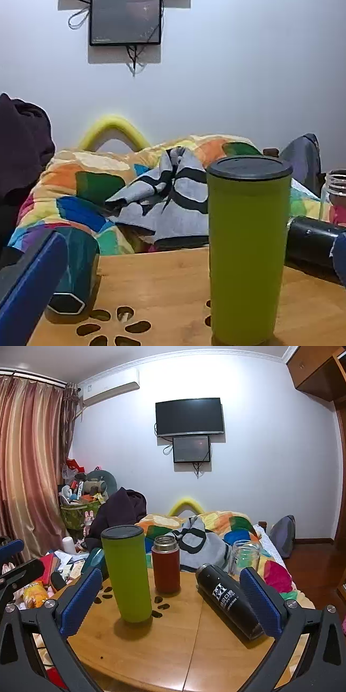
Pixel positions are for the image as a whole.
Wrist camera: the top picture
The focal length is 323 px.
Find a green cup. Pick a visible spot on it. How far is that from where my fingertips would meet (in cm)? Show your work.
Where the fingertips would meet: at (201, 224), depth ≈ 13.1 cm
Green cup: at (249, 252), depth ≈ 22.7 cm
Forward = object depth − fingertip depth = 22.7 − 13.1 = 9.6 cm
Right of the fingertips ≈ 3.5 cm
Down from the fingertips ≈ 4.8 cm
Total distance = √(forward² + right² + down²) = √(9.6² + 3.5² + 4.8²) = 11.3 cm
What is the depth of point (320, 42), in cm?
206.6
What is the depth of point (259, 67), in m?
2.00
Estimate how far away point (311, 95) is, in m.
2.15
